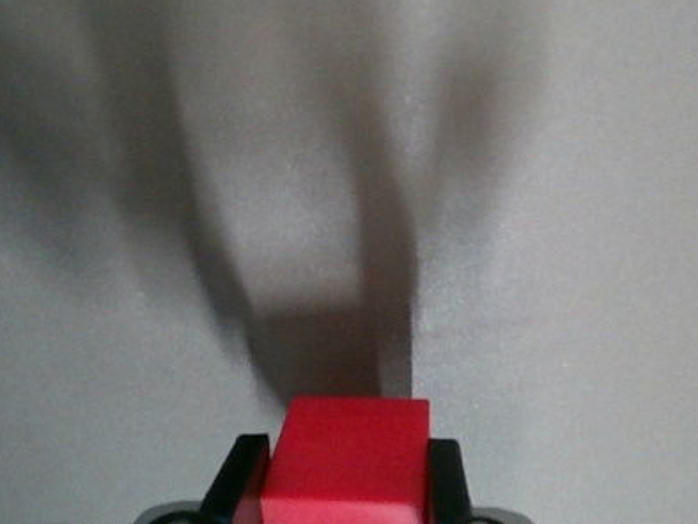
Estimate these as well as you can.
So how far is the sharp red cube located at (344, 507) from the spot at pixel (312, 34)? The distance is about 9.4cm.
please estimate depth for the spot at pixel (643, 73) Maybe 14.5cm.
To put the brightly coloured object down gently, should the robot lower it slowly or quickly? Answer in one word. Slowly
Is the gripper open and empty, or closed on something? Closed on something
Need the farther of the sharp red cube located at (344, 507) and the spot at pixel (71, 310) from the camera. The spot at pixel (71, 310) is deeper.
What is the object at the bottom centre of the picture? A red block
